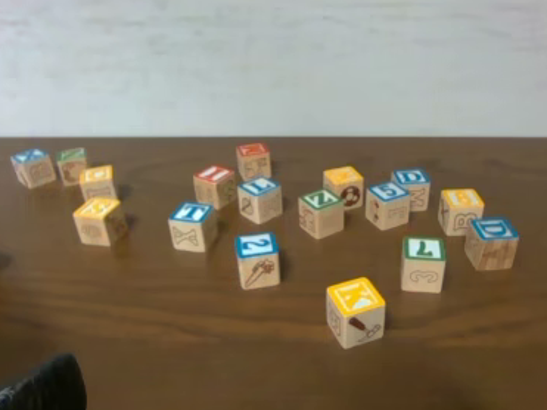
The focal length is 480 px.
Operator: If the gripper swept sideways toward the yellow-faced cube at column 462, row 204, which of its sides, right or left, would the gripper reach last, as seen from the camera?
a. right b. left
Robot: a. right
Operator: If the yellow-faced cube at column 462, row 204 were shoved to the left across the picture, would it head toward the middle or the edge?
a. the middle b. the edge
Robot: a. the middle
